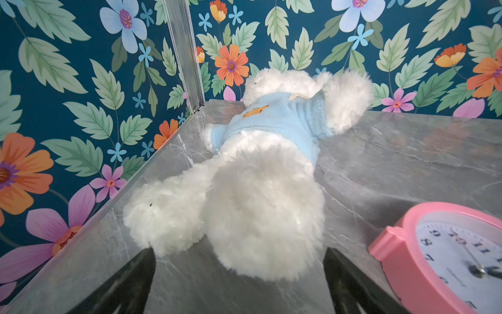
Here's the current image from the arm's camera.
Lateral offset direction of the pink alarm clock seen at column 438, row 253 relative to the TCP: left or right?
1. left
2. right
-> 2
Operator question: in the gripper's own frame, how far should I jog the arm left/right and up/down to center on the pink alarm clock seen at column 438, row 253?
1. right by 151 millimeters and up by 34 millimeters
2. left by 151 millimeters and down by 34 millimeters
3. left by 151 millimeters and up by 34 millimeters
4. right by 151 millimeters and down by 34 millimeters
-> 4
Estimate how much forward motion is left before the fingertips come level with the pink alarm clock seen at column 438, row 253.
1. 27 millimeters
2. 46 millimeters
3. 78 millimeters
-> 1
